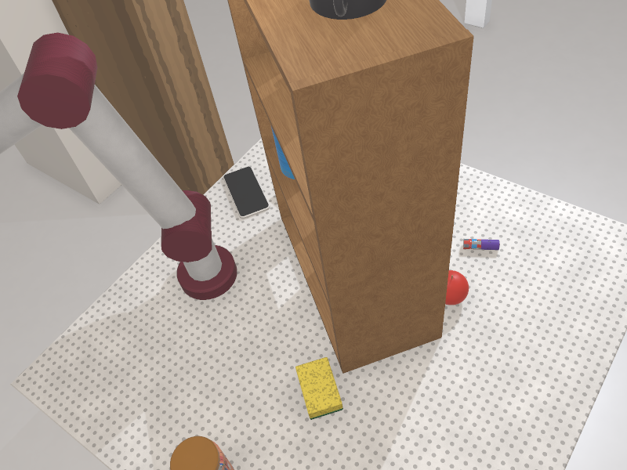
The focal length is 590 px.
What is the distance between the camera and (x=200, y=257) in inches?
43.83

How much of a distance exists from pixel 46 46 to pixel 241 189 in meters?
0.617

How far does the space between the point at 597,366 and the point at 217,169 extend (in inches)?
61.59

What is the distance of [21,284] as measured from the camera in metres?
2.200

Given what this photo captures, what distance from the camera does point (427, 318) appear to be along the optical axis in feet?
3.351

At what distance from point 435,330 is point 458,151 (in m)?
0.436

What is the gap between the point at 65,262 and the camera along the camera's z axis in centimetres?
224.2

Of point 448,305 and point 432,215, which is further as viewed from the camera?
point 448,305

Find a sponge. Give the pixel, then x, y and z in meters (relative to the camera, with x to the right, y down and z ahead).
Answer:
(319, 388), at (0.010, 0.267, 1.030)

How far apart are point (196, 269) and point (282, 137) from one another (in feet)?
1.380

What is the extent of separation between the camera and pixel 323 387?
103.1cm

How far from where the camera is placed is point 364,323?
0.965 m

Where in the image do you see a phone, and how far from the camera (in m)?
(246, 193), 1.374 m

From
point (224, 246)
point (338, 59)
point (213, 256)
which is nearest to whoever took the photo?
point (338, 59)

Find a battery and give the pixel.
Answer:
(481, 244)

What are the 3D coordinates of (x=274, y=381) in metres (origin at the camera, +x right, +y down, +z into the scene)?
(-0.071, 0.268, 1.079)

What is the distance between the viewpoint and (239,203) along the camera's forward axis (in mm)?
1356

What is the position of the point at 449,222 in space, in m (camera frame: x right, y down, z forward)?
(0.191, -0.018, 0.831)

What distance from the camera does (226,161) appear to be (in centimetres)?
227.5

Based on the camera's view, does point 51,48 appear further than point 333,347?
No
